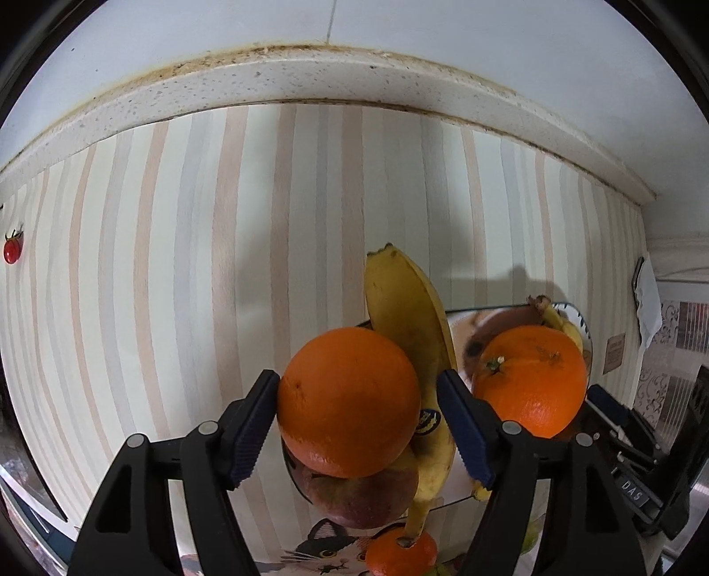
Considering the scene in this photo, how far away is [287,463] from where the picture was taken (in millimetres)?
139

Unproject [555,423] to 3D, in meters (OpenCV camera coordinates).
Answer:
(0.114, 0.070, 0.111)

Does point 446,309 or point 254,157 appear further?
point 446,309

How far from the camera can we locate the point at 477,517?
8.04 inches

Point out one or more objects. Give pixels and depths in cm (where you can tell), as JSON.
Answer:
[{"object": "small tomato", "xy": [12, 251]}, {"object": "plate", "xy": [585, 328], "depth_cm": 17.8}, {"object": "smaller orange", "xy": [401, 554]}, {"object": "striped tablecloth", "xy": [177, 266], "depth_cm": 14.5}, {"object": "reddish apple", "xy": [368, 501], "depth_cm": 10.2}, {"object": "banana", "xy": [414, 355]}]

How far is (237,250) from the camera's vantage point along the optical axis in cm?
15.2

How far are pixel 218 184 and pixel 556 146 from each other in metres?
0.301

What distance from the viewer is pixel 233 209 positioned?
0.491 feet

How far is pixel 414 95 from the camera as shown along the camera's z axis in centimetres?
15.0

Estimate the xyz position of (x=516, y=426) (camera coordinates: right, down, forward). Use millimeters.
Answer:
(53, 41, 71)

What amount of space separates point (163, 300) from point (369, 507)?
0.553 feet

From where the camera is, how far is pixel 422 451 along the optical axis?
138 mm

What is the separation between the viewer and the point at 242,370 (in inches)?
6.15

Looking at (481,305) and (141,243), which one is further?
(481,305)

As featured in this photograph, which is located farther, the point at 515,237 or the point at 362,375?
the point at 515,237

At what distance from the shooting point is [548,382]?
0.369ft

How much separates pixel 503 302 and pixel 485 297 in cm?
1.9

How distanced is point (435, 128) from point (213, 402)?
0.827 feet
